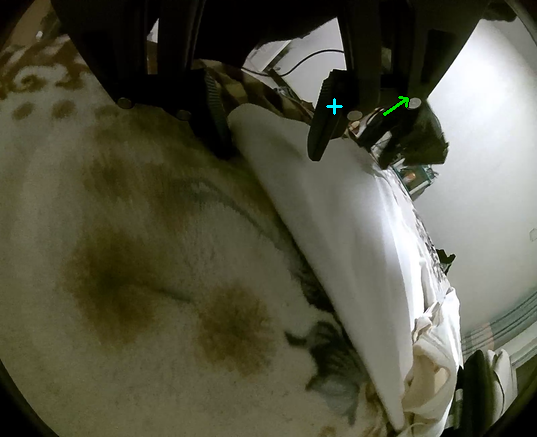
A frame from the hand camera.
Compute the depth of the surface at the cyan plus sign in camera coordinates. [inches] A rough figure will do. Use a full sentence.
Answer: The distance from the camera to the surface at the cyan plus sign is 3 inches.
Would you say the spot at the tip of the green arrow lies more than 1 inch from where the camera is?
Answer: yep
